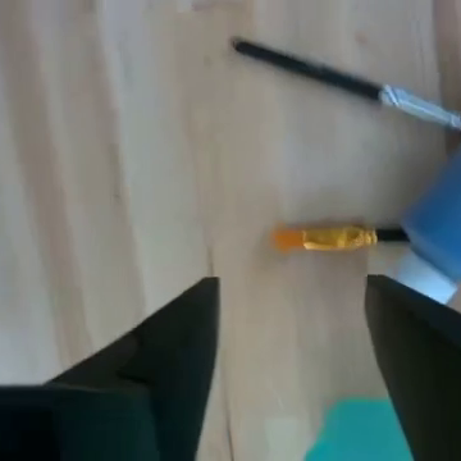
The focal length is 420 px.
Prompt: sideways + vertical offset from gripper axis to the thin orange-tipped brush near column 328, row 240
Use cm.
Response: 2.4 cm right, then 2.7 cm down.

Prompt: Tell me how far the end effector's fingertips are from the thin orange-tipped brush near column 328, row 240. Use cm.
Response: About 11.4 cm.

